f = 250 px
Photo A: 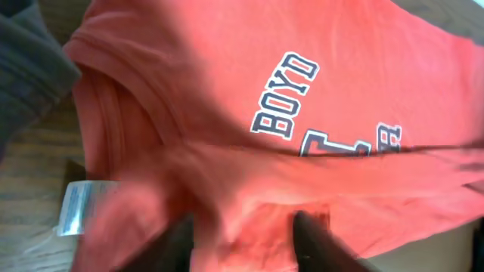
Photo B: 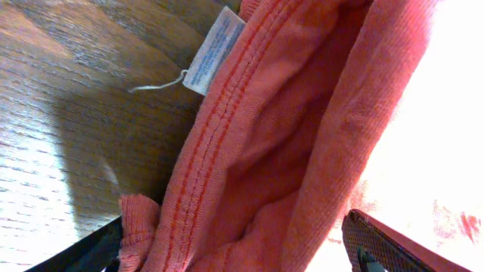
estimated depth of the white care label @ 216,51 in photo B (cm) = 10
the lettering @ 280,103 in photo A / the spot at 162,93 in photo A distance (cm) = 11
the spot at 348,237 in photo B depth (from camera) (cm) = 9
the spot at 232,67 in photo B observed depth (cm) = 9
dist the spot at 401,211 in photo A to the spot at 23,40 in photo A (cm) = 38
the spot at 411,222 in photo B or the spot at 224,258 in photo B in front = spot at 224,258 in photo B
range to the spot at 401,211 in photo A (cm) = 31
